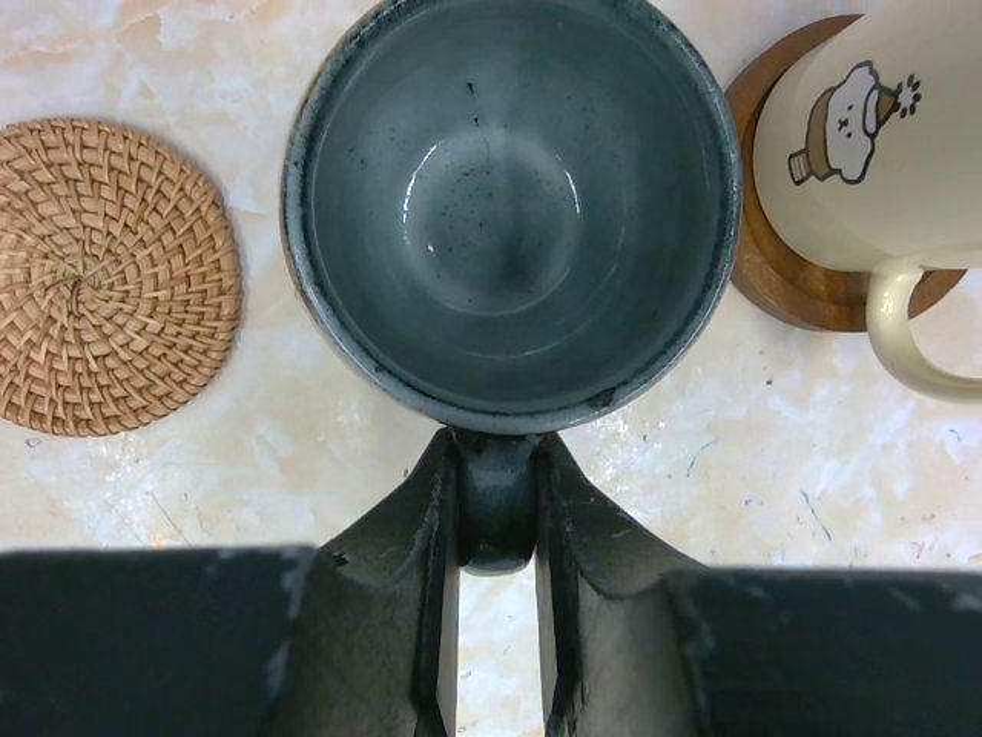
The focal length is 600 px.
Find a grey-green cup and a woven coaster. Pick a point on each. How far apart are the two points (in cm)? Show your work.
Grey-green cup: at (513, 169), depth ≈ 12.8 cm
Woven coaster: at (120, 283), depth ≈ 18.8 cm
Offset in the image plane ≈ 12.4 cm
Depth offset = 18.8 - 12.8 = 6.0 cm
Straight-line distance = √(offset in the image plane² + depth offset²) = √(12.4² + 6.0²) = 13.8 cm
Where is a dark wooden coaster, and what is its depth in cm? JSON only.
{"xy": [809, 295], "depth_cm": 21.2}
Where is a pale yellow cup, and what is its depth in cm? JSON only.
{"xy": [867, 146], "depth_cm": 15.2}
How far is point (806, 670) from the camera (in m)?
0.030
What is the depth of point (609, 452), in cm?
21.9
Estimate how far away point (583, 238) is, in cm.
13.0
